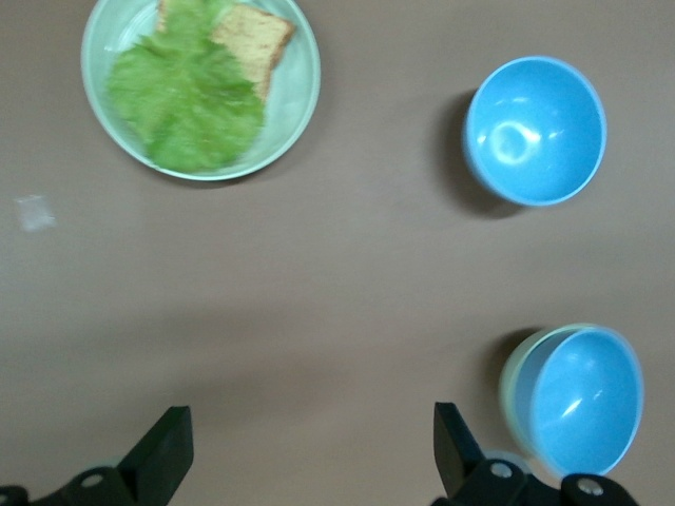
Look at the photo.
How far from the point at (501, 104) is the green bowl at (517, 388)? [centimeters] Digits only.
27
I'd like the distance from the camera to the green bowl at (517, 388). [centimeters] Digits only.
37
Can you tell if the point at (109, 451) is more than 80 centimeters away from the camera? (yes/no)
No.
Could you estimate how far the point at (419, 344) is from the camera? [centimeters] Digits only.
41
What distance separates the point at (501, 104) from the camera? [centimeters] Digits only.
40
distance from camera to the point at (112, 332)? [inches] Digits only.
15
